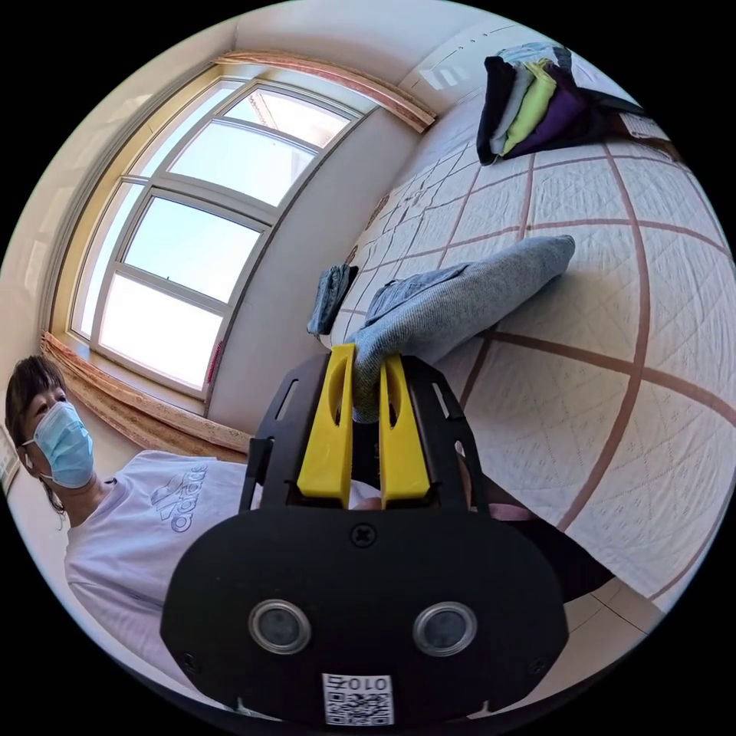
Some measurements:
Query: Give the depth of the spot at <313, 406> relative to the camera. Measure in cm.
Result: 8.4 centimetres
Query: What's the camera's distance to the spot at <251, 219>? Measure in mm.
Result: 1107 millimetres
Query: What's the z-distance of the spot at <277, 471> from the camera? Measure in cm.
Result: 6.3 centimetres
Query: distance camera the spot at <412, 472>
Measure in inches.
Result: 2.6 inches
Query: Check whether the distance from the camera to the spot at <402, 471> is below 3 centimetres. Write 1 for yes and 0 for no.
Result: 0
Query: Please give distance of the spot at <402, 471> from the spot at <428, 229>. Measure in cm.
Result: 62.6 centimetres
